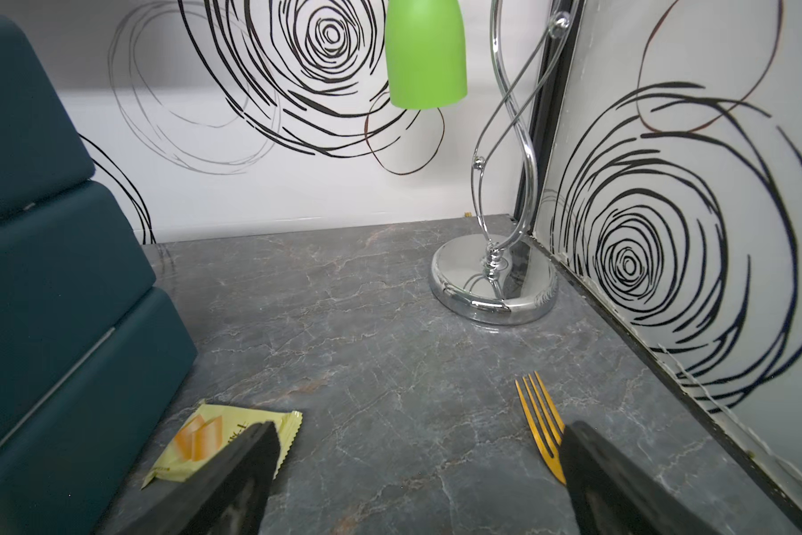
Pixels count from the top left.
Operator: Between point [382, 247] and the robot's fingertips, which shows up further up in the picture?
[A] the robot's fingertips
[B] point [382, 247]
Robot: [B] point [382, 247]
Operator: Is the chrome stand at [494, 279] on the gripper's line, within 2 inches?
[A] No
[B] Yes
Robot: [A] No
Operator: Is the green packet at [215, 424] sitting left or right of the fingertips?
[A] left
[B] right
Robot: [A] left
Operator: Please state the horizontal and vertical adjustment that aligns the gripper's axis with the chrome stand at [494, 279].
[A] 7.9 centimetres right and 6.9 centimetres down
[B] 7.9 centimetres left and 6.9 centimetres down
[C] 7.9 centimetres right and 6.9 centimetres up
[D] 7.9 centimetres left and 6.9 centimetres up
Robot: [A] 7.9 centimetres right and 6.9 centimetres down
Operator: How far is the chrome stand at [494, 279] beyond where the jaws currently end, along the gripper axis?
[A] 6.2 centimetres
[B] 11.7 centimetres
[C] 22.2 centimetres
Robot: [C] 22.2 centimetres
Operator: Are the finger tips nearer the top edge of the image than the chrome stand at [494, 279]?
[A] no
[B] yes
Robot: [A] no
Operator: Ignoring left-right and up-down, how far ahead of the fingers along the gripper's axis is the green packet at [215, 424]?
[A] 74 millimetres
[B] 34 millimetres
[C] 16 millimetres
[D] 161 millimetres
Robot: [A] 74 millimetres
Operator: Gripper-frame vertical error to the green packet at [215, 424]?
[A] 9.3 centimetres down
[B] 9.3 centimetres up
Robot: [A] 9.3 centimetres down
